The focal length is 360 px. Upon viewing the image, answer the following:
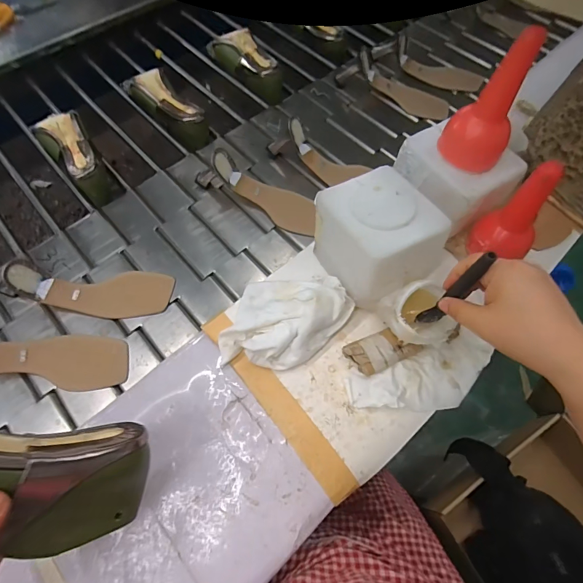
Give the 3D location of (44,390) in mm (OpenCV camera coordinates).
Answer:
(-314, 126, 463)

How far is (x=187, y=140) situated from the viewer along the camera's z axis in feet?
2.210

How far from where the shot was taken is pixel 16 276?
476mm

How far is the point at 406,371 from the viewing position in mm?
430

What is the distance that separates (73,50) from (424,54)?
774 millimetres

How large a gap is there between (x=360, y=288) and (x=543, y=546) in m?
0.476

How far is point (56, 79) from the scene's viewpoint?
2.502 feet

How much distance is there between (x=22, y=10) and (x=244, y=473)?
3.495ft

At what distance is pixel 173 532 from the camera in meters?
0.365

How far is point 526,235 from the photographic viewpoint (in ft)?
1.438

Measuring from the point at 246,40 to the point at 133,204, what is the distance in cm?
42.2

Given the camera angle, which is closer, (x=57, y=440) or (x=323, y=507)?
(x=57, y=440)

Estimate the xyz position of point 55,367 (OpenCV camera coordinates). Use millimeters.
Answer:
(-306, 99, 472)

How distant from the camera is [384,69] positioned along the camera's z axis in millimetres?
797

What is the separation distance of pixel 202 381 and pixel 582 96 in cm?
61.7

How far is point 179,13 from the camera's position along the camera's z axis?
0.868 m

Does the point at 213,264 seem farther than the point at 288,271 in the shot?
Yes

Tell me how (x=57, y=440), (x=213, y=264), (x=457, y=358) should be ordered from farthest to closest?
(x=213, y=264), (x=457, y=358), (x=57, y=440)

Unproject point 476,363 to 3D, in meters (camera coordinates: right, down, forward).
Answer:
(0.221, 0.085, 0.433)

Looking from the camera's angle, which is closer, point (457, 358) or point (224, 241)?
point (457, 358)

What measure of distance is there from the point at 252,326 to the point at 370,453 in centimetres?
19.2

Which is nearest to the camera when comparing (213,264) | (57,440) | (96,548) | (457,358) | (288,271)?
(57,440)

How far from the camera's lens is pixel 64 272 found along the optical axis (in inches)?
21.46
